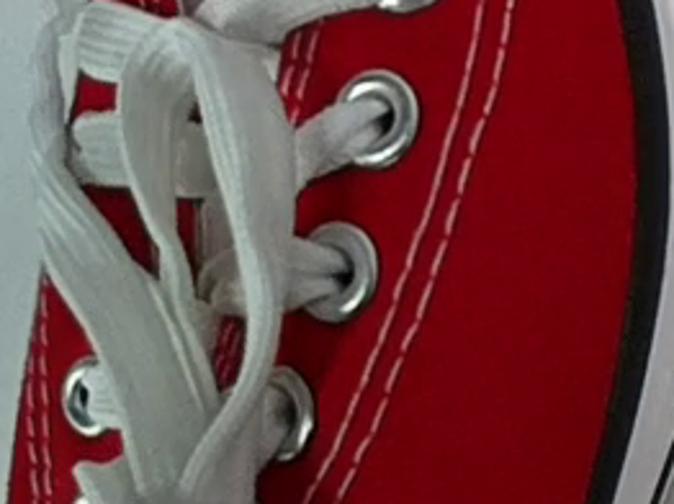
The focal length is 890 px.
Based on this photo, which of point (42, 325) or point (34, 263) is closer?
point (42, 325)

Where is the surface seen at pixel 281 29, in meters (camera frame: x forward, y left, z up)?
(0.093, 0.006, 0.024)

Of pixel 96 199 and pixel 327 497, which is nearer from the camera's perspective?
pixel 327 497

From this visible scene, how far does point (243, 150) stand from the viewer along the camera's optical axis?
86 millimetres

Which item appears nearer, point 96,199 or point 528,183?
point 528,183

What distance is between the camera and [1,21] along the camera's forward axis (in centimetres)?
21.0

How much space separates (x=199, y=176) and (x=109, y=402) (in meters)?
0.028

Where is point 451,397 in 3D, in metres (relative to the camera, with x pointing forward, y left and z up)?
(0.082, -0.011, -0.013)

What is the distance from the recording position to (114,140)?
0.329ft

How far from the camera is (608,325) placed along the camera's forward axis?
0.084 m

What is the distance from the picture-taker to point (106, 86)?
10.6cm

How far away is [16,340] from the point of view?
0.196m

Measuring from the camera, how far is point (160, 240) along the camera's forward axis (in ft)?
0.305

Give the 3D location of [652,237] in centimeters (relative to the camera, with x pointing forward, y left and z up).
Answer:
(8.5, -3.1, 0.2)

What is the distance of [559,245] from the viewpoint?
0.083m

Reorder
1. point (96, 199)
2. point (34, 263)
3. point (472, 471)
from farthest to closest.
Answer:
point (34, 263)
point (96, 199)
point (472, 471)

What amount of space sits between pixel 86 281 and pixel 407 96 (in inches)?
1.58

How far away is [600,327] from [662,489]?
0.035m

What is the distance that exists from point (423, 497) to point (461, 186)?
2.9 centimetres

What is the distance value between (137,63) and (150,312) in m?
0.028

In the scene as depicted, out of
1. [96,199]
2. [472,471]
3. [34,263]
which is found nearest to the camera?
[472,471]

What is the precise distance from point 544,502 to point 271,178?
0.042 metres

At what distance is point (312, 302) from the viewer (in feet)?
0.282
